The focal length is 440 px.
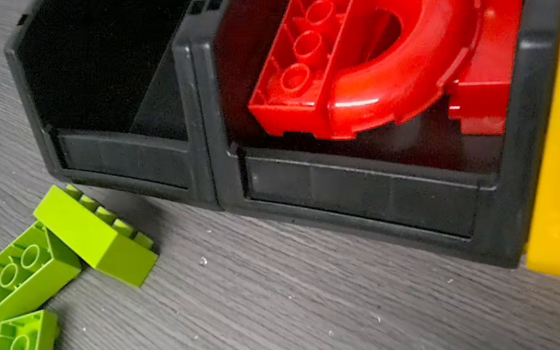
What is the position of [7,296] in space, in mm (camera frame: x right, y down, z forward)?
(-144, 62, 240)

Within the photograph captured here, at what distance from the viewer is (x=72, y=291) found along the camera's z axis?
0.836 feet

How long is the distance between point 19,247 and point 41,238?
13 millimetres

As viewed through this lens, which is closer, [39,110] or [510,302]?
[510,302]

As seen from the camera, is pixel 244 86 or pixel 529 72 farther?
pixel 244 86

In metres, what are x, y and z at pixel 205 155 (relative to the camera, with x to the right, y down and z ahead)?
(-0.030, -0.007, 0.188)

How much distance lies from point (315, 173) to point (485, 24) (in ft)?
0.28

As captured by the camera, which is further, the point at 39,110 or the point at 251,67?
the point at 39,110

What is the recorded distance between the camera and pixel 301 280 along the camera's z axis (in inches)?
7.75

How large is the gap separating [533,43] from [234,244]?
0.501 feet

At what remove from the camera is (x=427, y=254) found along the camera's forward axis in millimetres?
178

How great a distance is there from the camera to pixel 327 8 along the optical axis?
19.7 centimetres

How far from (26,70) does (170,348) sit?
0.15 metres

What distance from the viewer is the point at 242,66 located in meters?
0.18

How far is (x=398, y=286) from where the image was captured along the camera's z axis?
177 millimetres

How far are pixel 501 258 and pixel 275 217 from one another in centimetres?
8.8

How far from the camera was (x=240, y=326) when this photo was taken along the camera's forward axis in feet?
0.66

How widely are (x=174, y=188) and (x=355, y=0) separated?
0.361ft

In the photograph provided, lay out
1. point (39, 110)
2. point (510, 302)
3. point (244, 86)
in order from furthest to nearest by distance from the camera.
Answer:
1. point (39, 110)
2. point (244, 86)
3. point (510, 302)

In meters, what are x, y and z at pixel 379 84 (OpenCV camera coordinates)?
(0.038, -0.031, 0.171)

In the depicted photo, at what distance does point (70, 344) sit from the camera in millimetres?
238

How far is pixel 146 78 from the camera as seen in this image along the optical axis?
300mm

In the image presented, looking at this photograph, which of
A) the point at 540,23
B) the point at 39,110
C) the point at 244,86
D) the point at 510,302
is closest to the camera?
the point at 540,23
